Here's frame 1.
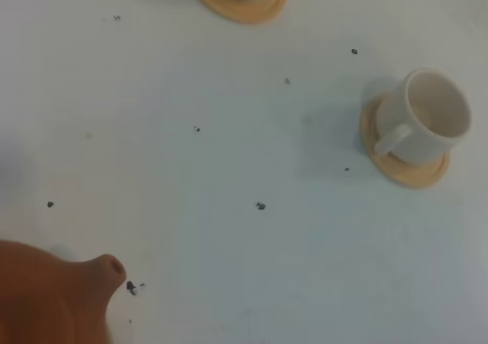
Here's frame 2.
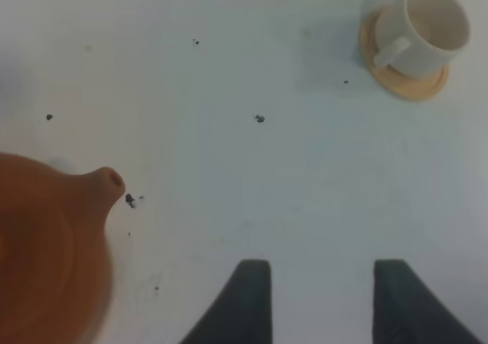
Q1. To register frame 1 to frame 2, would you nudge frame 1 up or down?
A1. up

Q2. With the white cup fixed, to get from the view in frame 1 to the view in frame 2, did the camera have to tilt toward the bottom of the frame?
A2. yes

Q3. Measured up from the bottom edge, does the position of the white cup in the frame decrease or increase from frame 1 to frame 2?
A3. increase

